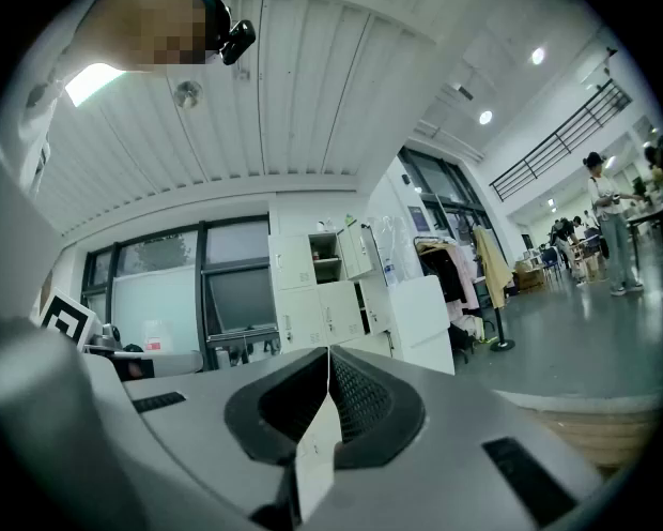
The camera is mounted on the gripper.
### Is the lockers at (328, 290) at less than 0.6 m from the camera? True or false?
false

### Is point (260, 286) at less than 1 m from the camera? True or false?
false

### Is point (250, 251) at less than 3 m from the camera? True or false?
true

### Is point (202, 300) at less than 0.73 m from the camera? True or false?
false

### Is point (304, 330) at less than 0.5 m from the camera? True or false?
false

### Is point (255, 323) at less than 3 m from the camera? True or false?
true

